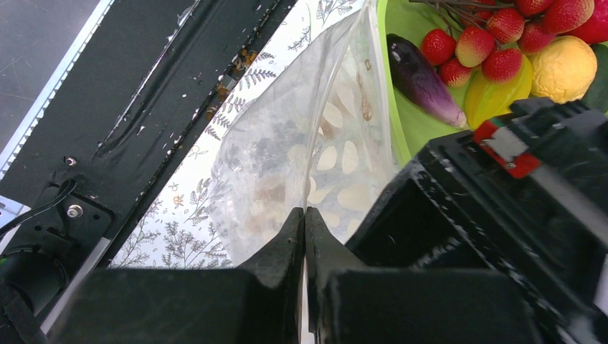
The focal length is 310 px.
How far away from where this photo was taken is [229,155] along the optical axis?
35.9 cm

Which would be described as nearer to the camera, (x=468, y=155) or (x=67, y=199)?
(x=468, y=155)

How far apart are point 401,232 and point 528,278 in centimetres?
4.1

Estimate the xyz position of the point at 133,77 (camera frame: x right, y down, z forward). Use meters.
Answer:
(-0.177, -0.100, 0.314)

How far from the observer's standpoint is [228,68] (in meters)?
0.335

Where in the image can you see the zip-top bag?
[287, 144]

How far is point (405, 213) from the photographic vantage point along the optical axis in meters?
0.103

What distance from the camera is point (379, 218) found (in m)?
0.112

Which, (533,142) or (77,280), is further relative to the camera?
(77,280)

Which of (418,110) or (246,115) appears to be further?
(418,110)

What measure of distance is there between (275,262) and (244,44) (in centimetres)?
30.5

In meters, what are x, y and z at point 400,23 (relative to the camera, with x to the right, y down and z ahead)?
(0.106, -0.174, 0.351)

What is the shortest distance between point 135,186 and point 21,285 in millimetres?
128

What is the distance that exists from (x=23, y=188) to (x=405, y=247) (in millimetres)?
387

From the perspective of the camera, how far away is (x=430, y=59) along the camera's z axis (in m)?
0.351

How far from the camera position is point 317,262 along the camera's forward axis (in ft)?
0.271

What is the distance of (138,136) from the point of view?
1.085 feet

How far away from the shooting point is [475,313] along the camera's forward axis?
0.031 metres
